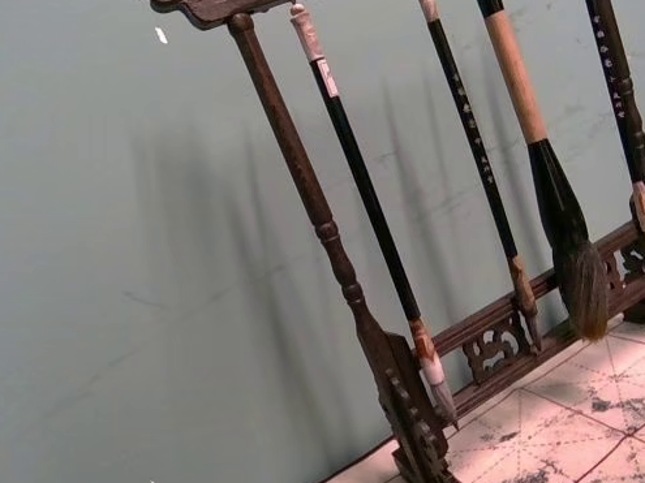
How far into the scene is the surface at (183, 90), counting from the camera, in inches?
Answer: 13.6
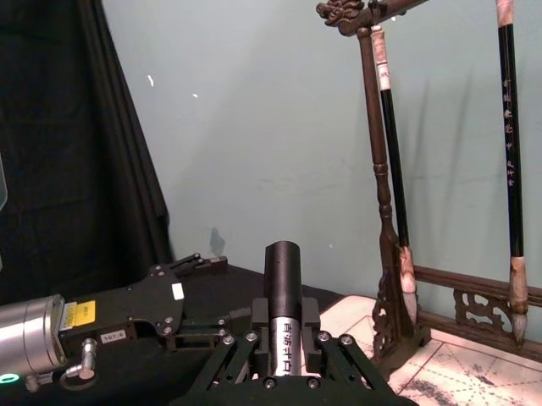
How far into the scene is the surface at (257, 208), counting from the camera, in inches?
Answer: 24.3
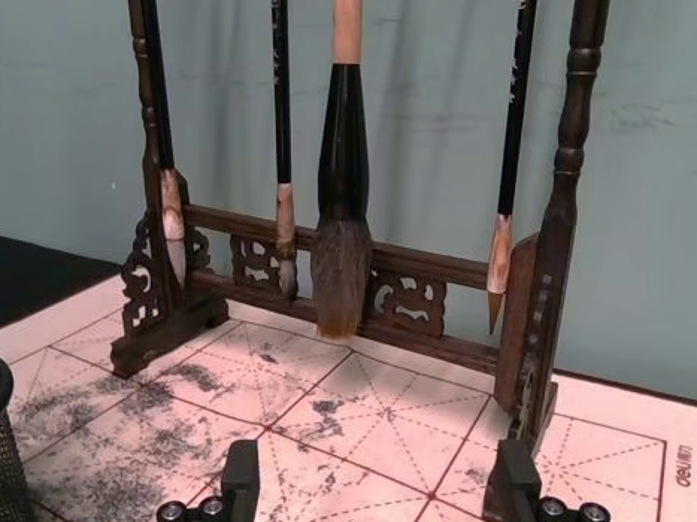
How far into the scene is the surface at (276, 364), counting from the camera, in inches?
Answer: 15.4
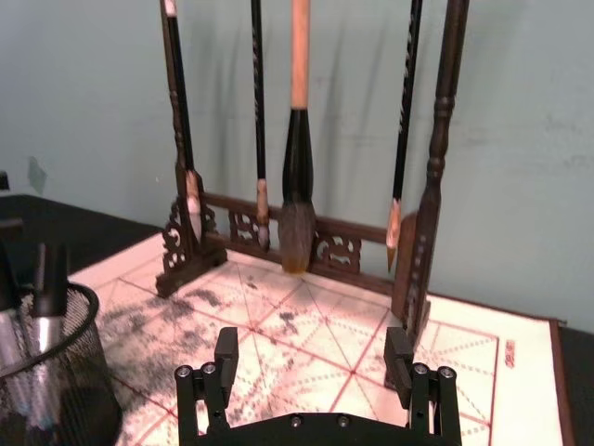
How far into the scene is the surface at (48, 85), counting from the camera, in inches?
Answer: 23.2
